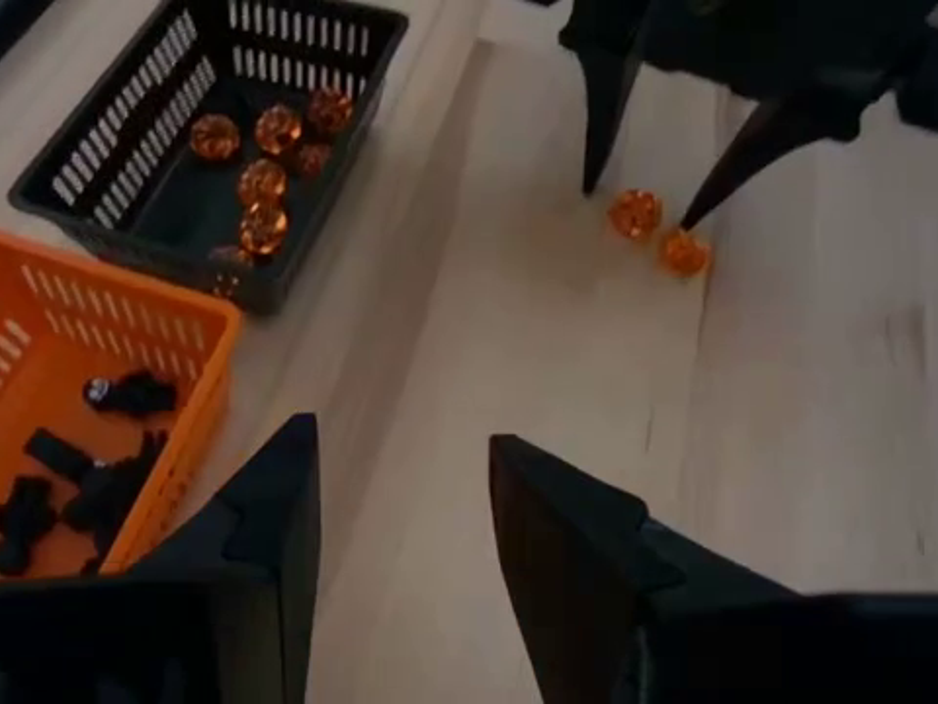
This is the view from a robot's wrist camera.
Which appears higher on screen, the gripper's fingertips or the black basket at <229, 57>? In the picture, the black basket at <229, 57> appears higher than the gripper's fingertips.
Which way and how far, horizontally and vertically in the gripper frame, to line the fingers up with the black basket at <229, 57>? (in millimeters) It's 90mm to the left and 90mm up in the gripper's frame.
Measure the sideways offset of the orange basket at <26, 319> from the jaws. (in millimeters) 155mm to the left.
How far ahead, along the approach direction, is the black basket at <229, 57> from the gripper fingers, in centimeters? Close to 26.5cm.
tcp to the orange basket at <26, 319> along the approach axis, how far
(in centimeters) 14.9cm along the approach axis.
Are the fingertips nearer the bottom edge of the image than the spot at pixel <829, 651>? No.
